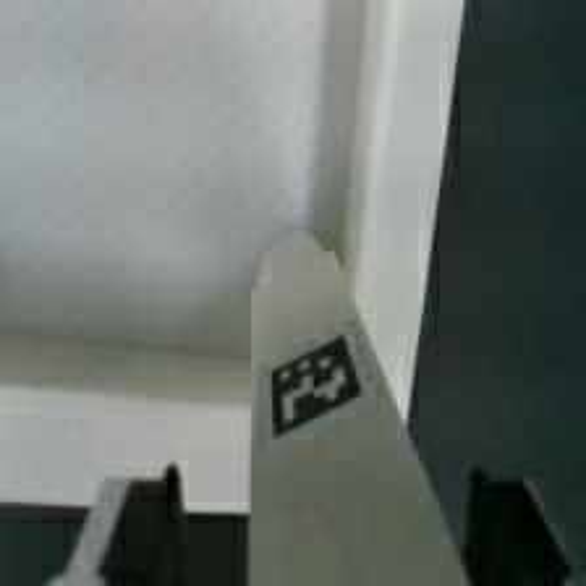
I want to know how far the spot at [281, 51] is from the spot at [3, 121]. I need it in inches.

4.1

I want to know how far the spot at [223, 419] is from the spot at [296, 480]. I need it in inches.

3.1

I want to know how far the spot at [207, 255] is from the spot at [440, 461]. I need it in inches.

5.1

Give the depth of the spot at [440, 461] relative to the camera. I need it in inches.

8.3

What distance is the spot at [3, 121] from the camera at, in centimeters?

15.3

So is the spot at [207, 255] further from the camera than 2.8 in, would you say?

yep

